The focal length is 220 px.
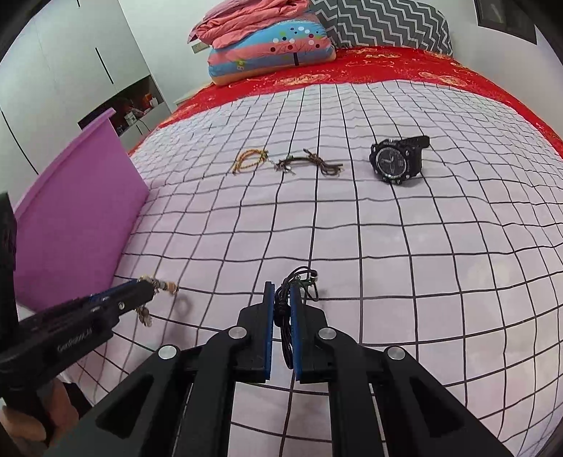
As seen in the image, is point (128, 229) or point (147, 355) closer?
point (147, 355)

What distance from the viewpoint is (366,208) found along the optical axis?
9.00 inches

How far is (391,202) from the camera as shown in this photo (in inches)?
8.83

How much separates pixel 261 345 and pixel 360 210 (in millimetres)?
192

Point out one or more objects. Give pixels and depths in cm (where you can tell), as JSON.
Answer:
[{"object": "purple box", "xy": [76, 223]}, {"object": "folded pink blanket", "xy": [250, 16]}, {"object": "black cord necklace", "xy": [297, 281]}, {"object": "bed", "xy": [387, 264], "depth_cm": 18.0}]

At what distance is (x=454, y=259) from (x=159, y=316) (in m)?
0.306

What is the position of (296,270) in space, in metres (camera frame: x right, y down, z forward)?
(0.014, 0.038, 0.199)

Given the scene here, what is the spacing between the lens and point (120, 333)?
0.642 feet

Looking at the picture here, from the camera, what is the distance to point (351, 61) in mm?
847

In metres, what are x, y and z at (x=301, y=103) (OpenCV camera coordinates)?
(0.051, -0.312, 0.488)

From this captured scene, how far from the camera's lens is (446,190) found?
21.1 centimetres

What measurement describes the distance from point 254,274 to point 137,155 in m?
0.683

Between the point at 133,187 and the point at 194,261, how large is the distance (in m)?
0.218

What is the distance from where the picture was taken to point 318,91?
1.730 ft

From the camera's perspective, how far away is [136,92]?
5.634ft

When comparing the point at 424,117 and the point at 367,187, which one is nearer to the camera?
the point at 367,187

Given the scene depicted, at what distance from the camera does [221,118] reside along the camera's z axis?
54.5 centimetres

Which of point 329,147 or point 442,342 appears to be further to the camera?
point 329,147
